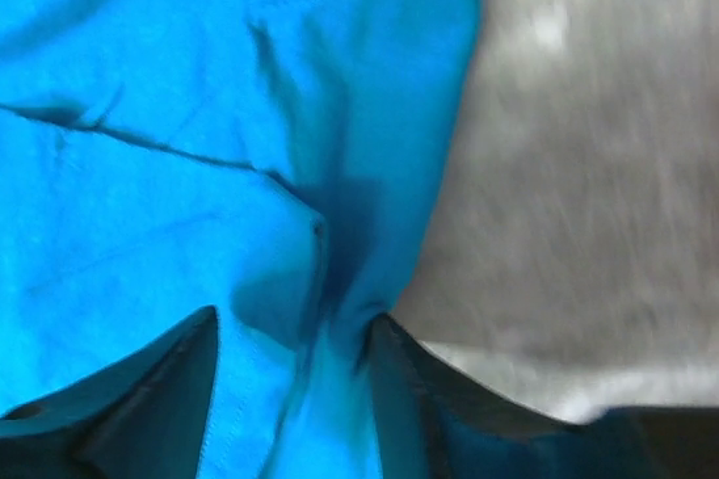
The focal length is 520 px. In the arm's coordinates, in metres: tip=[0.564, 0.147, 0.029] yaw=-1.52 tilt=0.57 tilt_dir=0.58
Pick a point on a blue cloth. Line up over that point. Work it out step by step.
Blue cloth: at (137, 133)
Spot straight below the gripper: (291, 317)
Gap right in the picture ≈ -0.049 m
Gap up in the picture ≈ 0.050 m
Picture right, in the arm's axes = (cos(yaw), sin(yaw)) = (cos(-1.52), sin(-1.52)) = (0.051, -0.999)
Picture up, in the arm's axes = (-sin(yaw), cos(yaw)) = (0.999, 0.051)
Move = gap right × picture right + gap up × picture up = -0.049 × (0.051, -0.999) + 0.050 × (0.999, 0.051) = (0.047, 0.052) m
Goal = tip + move = (0.564, 0.147) + (0.047, 0.052) = (0.611, 0.199) m
Length of the move = √(0.047² + 0.052²) = 0.070 m
Lined up to begin with (within 0.02 m)? 0.070 ≥ 0.02, so no
